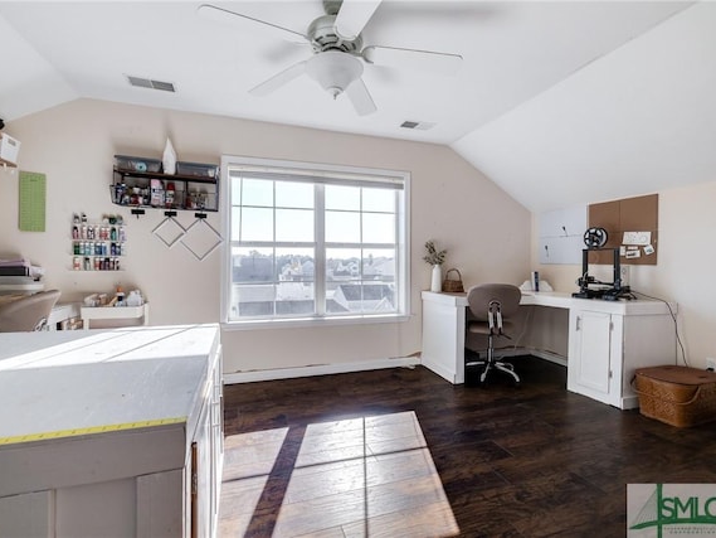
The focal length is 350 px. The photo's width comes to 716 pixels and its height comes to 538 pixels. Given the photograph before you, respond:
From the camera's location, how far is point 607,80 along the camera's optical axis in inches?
98.2

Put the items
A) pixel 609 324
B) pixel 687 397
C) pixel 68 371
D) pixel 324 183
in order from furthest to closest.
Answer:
pixel 324 183
pixel 609 324
pixel 687 397
pixel 68 371

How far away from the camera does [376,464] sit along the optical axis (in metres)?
2.04

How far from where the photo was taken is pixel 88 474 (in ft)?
2.17

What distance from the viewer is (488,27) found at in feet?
6.71

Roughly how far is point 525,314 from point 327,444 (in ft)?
10.5

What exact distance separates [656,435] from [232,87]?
392 cm

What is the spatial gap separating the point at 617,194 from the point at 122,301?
4.57 metres

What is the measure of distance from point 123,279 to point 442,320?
2962mm

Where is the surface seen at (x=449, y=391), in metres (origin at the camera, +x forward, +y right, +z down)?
(3.19, 0.82, 1.10)

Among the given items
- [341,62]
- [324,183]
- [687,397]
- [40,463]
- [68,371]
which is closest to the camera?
[40,463]

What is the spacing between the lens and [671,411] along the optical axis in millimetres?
2502

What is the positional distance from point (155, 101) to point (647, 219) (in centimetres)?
445

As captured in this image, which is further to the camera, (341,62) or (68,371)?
(341,62)

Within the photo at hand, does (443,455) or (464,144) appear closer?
(443,455)

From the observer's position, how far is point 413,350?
3928mm

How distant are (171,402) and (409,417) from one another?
2.16m

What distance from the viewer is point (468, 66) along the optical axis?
2452 mm

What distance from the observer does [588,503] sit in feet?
5.61

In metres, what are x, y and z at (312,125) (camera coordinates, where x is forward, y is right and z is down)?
(3.49, -0.45, -1.42)

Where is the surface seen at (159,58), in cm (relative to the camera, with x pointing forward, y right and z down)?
(238, -135, -142)

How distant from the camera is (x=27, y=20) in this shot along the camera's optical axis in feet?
6.60

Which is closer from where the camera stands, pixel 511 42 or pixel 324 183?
pixel 511 42
